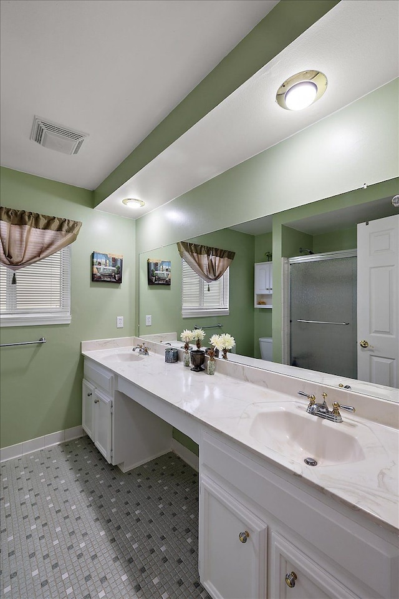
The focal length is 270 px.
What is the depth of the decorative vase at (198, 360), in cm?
198.9
